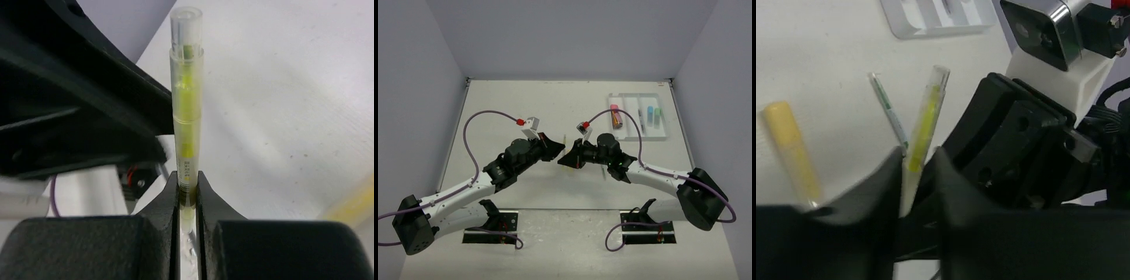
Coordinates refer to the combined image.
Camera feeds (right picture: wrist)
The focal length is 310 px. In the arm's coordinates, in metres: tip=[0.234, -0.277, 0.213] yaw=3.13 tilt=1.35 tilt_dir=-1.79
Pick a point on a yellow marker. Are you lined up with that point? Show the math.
Yellow marker: at (793, 152)
Going straight down, the gripper lands at: (773, 209)
Error right in the picture ≈ 0.003 m
Error up in the picture ≈ 0.054 m
Picture right, in the arm's axes = (cos(yaw), sin(yaw)) = (cos(3.13), sin(3.13)) = (-1.000, 0.012)
Picture up, in the arm's axes = (-sin(yaw), cos(yaw)) = (-0.012, -1.000)
Move = error right * picture right + error up * picture up = 0.003 * (-1.000, 0.012) + 0.054 * (-0.012, -1.000) = (-0.004, -0.054) m
Goal = tip + move = (0.234, -0.277) + (-0.004, -0.054) = (0.230, -0.331) m
Length of the move = sqrt((-0.004)^2 + (-0.054)^2) = 0.054 m
Lined up (within 0.02 m)? 0.054 >= 0.02, so no
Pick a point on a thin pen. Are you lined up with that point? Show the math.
Thin pen: at (889, 109)
Going straight down, the gripper lands at: (773, 209)
Error right in the picture ≈ 0.117 m
Error up in the picture ≈ 0.140 m
Picture right, in the arm's axes = (cos(yaw), sin(yaw)) = (cos(3.13), sin(3.13)) = (-1.000, 0.012)
Picture up, in the arm's axes = (-sin(yaw), cos(yaw)) = (-0.012, -1.000)
Move = error right * picture right + error up * picture up = 0.117 * (-1.000, 0.012) + 0.140 * (-0.012, -1.000) = (-0.119, -0.139) m
Goal = tip + move = (0.234, -0.277) + (-0.119, -0.139) = (0.115, -0.416) m
Length of the move = sqrt((-0.119)^2 + (-0.139)^2) = 0.183 m
Lined up (within 0.02 m)? 0.183 >= 0.02, so no
